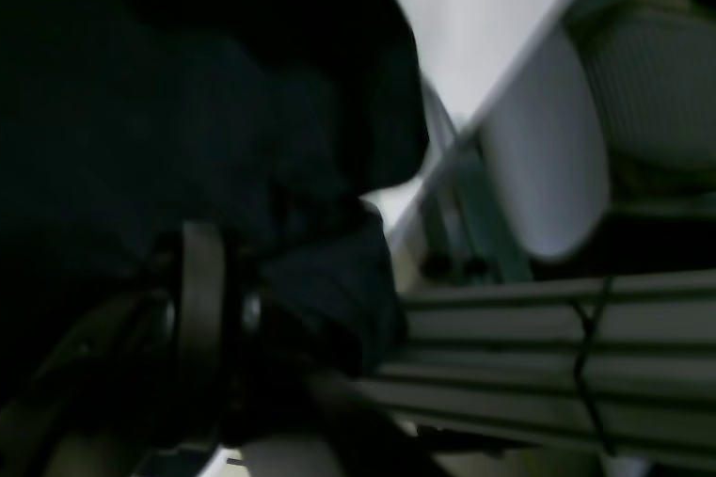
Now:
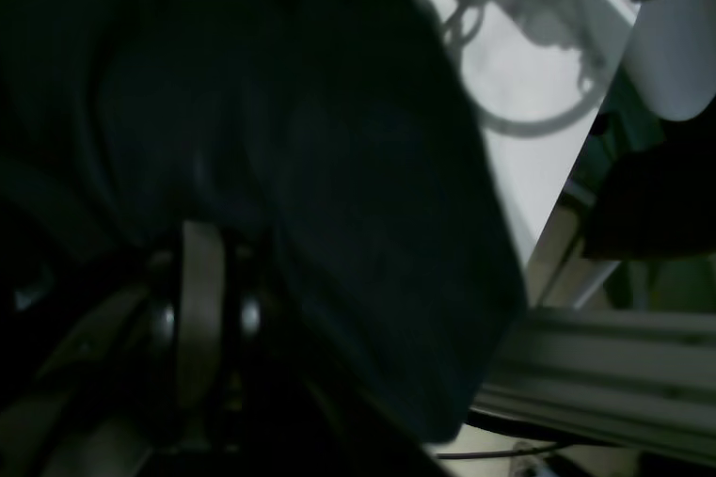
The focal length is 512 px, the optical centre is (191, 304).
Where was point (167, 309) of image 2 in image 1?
on the gripper
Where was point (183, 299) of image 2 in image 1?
on the gripper
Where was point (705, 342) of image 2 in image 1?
[527, 302]
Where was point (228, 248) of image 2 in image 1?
on the gripper
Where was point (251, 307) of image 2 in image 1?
on the gripper
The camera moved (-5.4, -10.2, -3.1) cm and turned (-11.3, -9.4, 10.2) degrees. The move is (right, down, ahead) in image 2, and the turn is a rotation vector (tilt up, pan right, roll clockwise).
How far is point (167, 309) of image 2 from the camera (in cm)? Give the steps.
Match in image 1: it moves with the camera, so can't triangulate
Estimated depth ~ 9.6 cm
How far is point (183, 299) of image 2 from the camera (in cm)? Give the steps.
Match in image 1: it moves with the camera, so can't triangulate
Estimated depth ~ 9.8 cm
